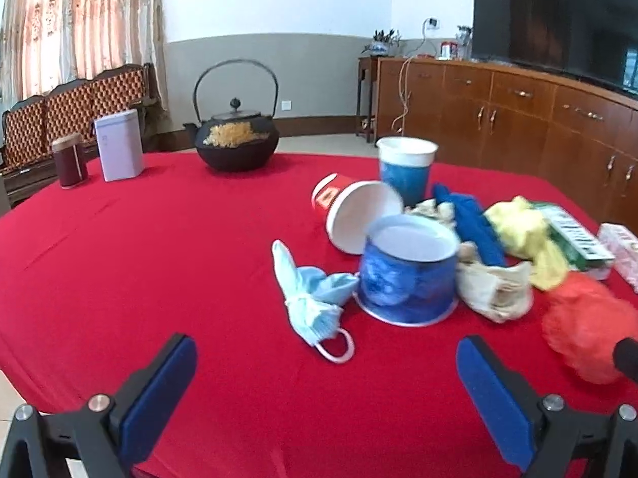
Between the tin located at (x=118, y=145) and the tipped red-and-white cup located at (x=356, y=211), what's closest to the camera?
the tipped red-and-white cup

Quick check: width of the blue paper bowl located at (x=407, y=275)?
7.0 centimeters

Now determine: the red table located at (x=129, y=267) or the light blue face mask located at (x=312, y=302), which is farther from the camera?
the red table

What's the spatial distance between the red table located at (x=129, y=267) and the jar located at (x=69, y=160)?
42.3 centimeters

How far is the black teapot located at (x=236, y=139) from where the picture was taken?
44.9 centimeters

